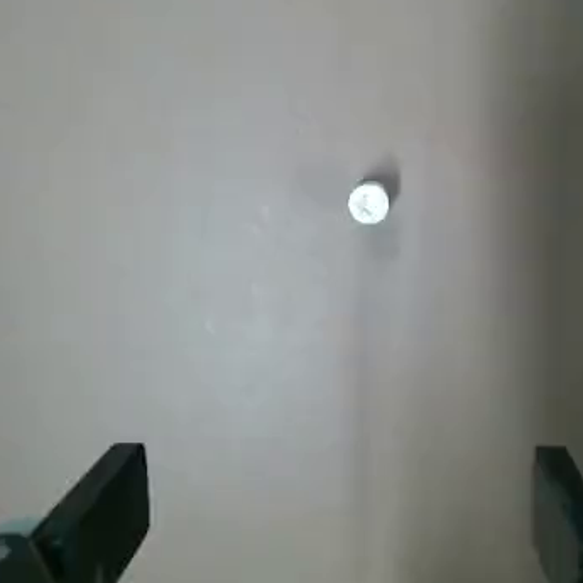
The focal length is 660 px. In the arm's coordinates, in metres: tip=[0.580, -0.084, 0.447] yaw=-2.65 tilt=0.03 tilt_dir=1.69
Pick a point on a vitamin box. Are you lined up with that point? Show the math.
Vitamin box: pixel (369, 201)
Spot straight below the gripper: (384, 221)
Error right in the picture ≈ -0.012 m
Error up in the picture ≈ 0.022 m
Picture right, in the arm's axes = (cos(yaw), sin(yaw)) = (cos(-2.65), sin(-2.65)) = (-0.882, -0.472)
Picture up, in the arm's axes = (-sin(yaw), cos(yaw)) = (0.472, -0.882)
Move = error right · picture right + error up · picture up = -0.012 · (-0.882, -0.472) + 0.022 · (0.472, -0.882) = (0.021, -0.014) m
New position = tip + move = (0.580, -0.084) + (0.021, -0.014) = (0.601, -0.098) m
Length of the move = √(0.021² + (-0.014)²) = 0.025 m
Lined up (within 0.02 m)? 0.025 ≥ 0.02, so no
